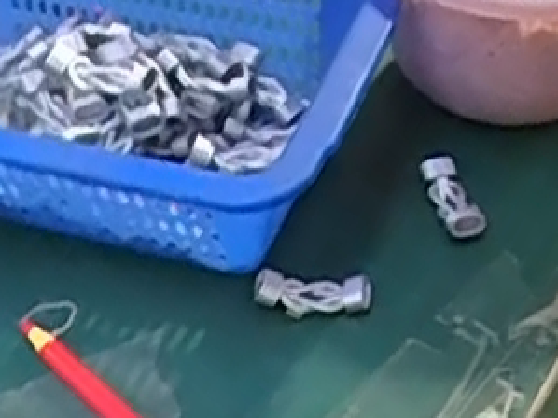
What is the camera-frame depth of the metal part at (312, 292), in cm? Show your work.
Edges: (253, 292), (372, 299)
True size across the line of sight ≈ 4.7 cm
Size in the image = √((372 − 253)² + (299 − 292)²) = 119 px
Focal length ≈ 1090 px
Distance from the camera = focal length × true size / size in the image = 1090 × 4.7 / 119 = 43.1 cm
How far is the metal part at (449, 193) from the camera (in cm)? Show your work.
Edges: (428, 157), (473, 239)
True size across the line of sight ≈ 4.0 cm
Size in the image = √((473 − 428)² + (239 − 157)²) = 94 px
Distance from the camera = focal length × true size / size in the image = 1090 × 4.0 / 94 = 46.4 cm
